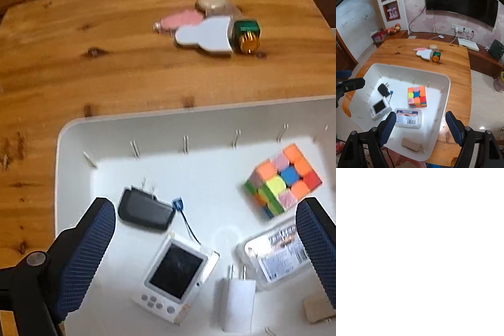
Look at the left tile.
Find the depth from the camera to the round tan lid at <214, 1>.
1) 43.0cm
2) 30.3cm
1)
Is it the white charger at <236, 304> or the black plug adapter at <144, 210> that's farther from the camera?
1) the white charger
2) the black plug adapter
2)
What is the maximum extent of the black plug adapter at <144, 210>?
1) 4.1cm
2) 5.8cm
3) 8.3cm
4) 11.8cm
2)
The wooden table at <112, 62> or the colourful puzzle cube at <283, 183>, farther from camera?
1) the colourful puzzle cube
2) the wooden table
2)
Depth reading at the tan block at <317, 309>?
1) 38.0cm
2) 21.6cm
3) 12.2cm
2)
